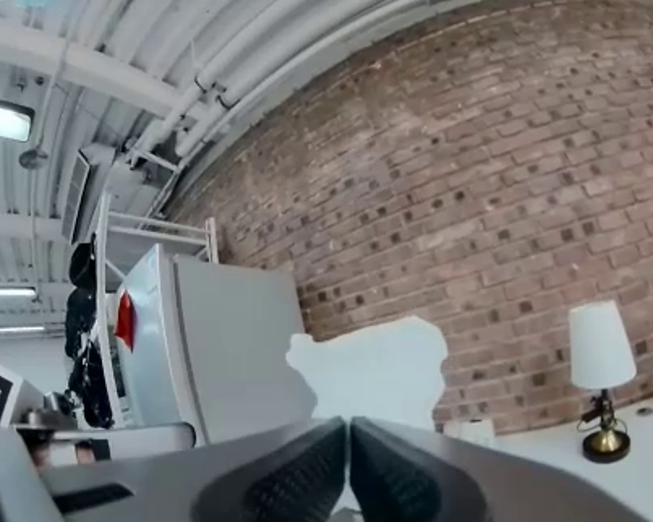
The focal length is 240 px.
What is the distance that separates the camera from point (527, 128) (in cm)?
67.2

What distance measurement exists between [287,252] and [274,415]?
27.74 inches

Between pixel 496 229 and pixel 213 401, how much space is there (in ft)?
3.213

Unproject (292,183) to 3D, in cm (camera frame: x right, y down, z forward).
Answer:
(-16.7, -37.5, 119.8)

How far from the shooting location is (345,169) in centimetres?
104.4

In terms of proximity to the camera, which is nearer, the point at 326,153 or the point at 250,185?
the point at 326,153

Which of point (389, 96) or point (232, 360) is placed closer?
point (232, 360)

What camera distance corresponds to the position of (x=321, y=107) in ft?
3.897

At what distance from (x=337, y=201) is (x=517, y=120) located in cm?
76.6

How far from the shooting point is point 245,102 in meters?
1.241

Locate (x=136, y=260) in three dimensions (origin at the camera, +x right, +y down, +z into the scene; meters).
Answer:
(-1.082, -0.034, 1.258)

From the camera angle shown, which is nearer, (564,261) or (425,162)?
(564,261)

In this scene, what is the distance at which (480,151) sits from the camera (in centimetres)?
75.6

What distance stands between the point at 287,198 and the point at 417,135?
0.647 metres

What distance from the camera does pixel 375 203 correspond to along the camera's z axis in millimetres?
945

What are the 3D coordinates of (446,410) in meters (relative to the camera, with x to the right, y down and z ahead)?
(0.405, 0.508, 0.680)

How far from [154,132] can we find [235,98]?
0.606 m

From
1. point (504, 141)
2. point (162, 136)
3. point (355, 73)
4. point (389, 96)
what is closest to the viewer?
point (504, 141)

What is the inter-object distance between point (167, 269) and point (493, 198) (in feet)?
3.246

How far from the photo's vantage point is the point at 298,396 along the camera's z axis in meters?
0.796

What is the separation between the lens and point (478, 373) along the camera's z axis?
0.651 m

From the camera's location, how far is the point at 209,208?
1.586m

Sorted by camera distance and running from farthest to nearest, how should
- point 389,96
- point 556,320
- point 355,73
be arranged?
point 355,73
point 389,96
point 556,320
